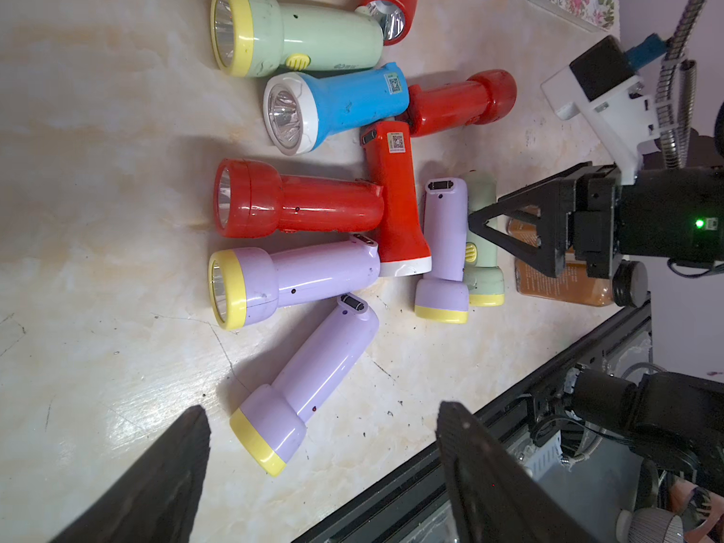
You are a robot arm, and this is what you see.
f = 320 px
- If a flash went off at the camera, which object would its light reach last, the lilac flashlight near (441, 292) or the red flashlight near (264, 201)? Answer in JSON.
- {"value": "the lilac flashlight"}
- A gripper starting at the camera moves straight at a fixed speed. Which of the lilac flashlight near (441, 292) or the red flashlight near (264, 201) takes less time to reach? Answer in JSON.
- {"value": "the red flashlight"}
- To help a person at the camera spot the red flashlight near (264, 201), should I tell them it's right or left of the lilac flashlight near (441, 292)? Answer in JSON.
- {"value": "left"}
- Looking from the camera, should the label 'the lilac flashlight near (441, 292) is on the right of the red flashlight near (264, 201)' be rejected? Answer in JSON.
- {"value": "no"}
